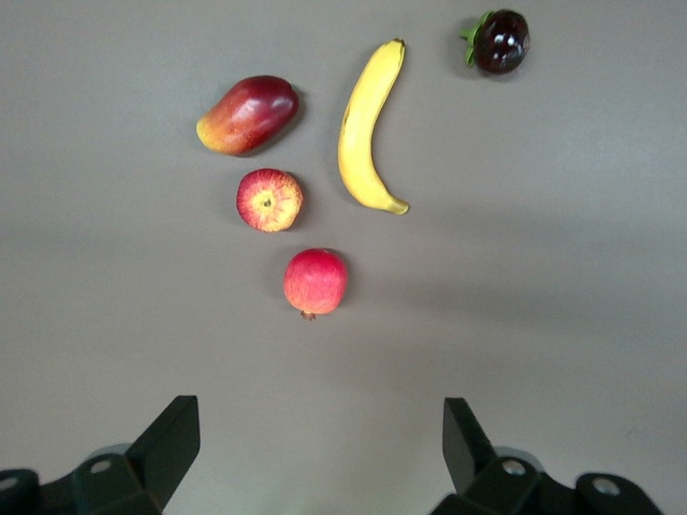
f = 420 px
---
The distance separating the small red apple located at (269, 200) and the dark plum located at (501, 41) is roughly 290 millimeters.
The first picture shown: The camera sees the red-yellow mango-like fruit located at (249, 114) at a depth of 447 millimeters.
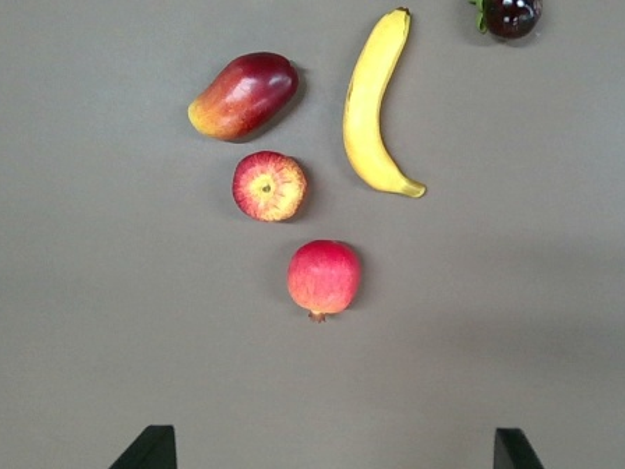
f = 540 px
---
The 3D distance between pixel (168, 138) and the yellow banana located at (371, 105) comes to 237 millimeters.
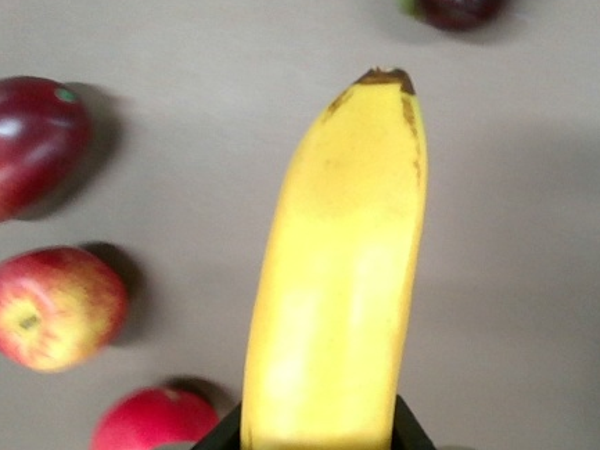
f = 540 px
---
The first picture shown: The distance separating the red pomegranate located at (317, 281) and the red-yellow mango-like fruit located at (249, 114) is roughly 197 millimeters.
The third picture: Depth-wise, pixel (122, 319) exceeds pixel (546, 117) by 67 millimeters.
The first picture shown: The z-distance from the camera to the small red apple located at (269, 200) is 460 millimeters.
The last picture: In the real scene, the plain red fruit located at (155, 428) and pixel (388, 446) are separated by 234 millimeters, point to point.
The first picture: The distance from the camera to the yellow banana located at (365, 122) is 460 millimeters.
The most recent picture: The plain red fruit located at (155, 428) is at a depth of 323 millimeters.
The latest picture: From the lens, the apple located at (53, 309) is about 315 millimeters away.
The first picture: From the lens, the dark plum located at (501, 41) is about 417 millimeters away.
